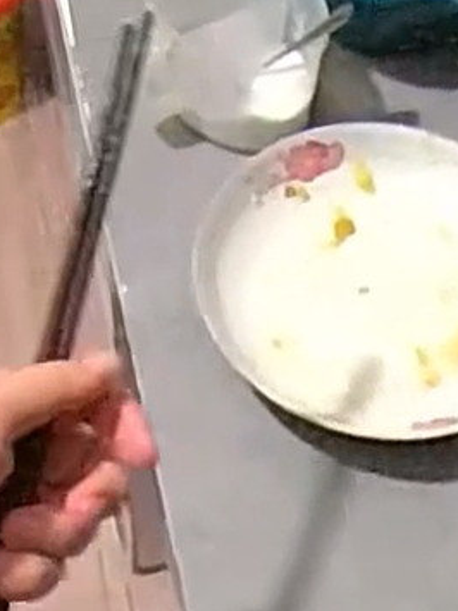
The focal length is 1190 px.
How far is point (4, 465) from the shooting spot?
1.297ft

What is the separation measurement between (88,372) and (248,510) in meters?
0.22

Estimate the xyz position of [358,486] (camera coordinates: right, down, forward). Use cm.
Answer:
(6.4, 8.8, 61.6)

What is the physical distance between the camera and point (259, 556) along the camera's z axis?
602 mm

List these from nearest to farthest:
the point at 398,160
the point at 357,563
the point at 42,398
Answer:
the point at 42,398 → the point at 357,563 → the point at 398,160

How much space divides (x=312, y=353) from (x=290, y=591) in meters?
0.12

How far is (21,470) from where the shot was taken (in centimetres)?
42.2

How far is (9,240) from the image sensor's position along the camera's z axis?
180.3 cm

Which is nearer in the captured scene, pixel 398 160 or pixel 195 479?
pixel 195 479

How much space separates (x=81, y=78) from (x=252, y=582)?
1.111ft

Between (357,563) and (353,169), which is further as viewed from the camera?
(353,169)

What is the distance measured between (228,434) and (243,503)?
0.123 feet

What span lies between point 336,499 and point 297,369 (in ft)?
0.22

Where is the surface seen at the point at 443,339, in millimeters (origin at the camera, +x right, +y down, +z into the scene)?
(112, 17, 642)

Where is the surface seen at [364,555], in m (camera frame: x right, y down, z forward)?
(0.064, 0.117, 0.598)

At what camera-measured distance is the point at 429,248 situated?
0.67 meters

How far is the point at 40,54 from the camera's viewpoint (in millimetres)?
1513

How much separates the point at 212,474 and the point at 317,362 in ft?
0.26

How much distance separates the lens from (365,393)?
630 millimetres

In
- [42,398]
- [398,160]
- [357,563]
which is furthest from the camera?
[398,160]

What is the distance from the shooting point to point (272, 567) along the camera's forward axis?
0.60 m

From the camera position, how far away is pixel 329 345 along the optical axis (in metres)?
0.65
